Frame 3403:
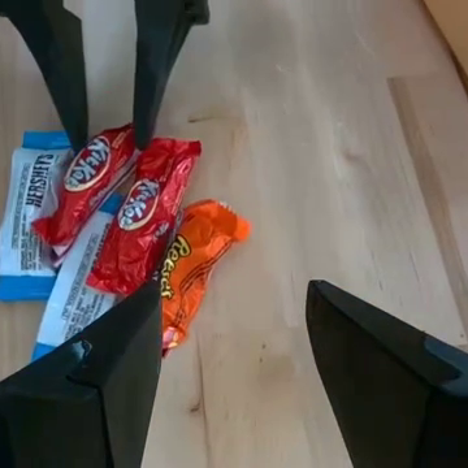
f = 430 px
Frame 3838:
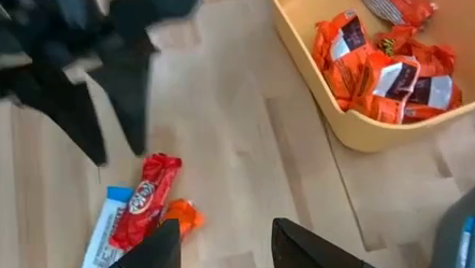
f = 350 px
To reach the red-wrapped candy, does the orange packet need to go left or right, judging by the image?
Left

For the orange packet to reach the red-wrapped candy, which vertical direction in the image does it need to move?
Down

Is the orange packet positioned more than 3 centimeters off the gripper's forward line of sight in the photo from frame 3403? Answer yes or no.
No

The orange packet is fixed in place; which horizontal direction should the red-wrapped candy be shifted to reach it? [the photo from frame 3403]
Right

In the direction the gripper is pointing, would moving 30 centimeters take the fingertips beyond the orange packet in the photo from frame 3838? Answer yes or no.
Yes

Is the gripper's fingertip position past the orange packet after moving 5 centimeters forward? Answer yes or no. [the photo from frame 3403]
No

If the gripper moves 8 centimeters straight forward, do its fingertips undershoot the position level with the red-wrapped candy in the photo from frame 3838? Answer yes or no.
Yes

